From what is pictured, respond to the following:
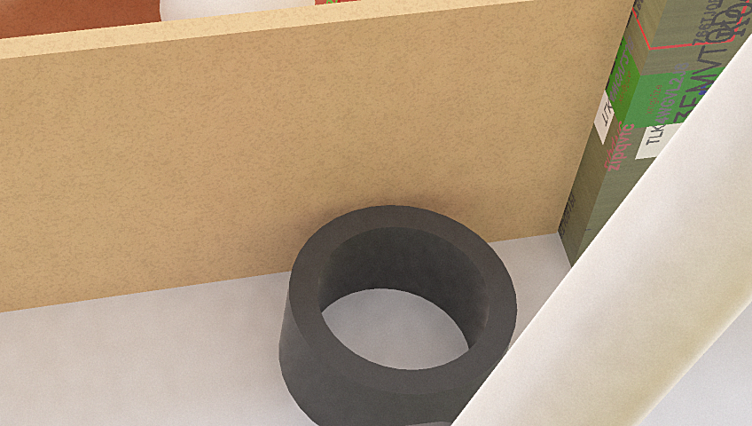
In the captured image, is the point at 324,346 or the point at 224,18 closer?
the point at 224,18

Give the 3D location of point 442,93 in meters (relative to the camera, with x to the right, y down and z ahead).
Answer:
(0.028, -0.051, 0.847)

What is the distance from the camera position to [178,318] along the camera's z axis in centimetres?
90.0

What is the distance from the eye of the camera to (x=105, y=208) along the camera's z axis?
849 mm

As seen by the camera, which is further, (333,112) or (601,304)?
(333,112)

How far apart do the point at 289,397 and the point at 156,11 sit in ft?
0.773

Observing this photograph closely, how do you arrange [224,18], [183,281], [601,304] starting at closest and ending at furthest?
[601,304] < [224,18] < [183,281]

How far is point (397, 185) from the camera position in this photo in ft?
2.928

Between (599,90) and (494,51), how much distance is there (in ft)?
0.215

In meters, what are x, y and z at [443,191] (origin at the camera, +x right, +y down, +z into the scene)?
(0.031, -0.010, 0.906)

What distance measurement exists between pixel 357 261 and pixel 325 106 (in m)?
0.096

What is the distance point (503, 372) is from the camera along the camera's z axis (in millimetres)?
577

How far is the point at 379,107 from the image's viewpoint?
33.21 inches

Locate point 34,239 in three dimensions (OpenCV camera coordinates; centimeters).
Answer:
(-14.7, 1.1, 85.3)

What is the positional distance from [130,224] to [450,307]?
156 millimetres

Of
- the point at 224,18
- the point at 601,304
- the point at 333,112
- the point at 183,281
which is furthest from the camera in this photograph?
the point at 183,281

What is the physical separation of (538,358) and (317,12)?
27.6cm

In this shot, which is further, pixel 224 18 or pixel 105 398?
pixel 105 398

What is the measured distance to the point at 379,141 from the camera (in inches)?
33.95

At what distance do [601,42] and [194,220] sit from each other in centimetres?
19.4

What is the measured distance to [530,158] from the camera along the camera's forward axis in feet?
2.963

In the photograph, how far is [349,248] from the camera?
0.888 m

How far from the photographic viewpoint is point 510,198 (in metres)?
0.924
